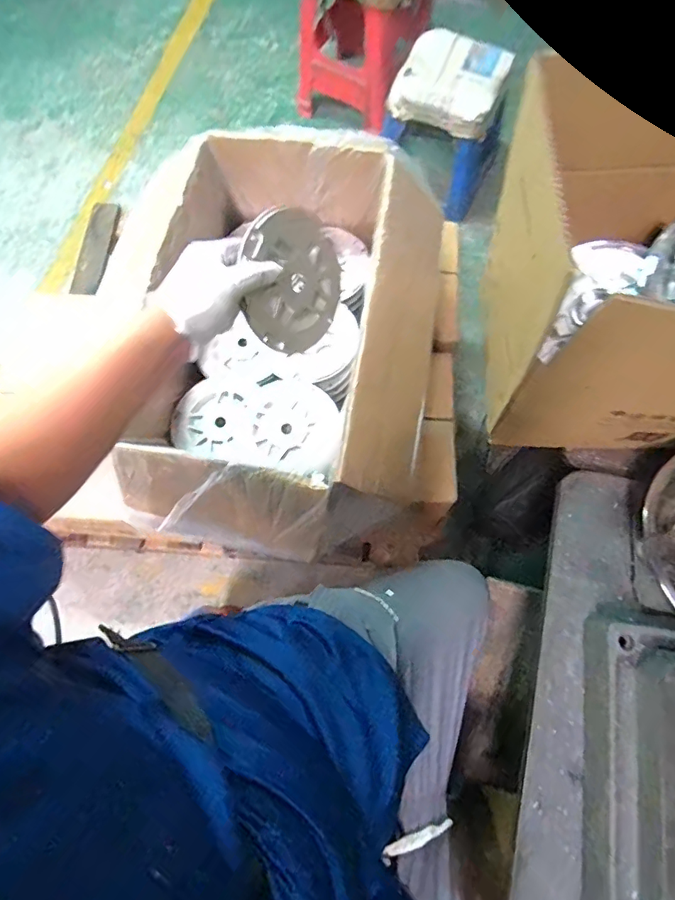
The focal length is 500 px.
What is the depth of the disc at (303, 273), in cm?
50.0
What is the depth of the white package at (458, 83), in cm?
130.9
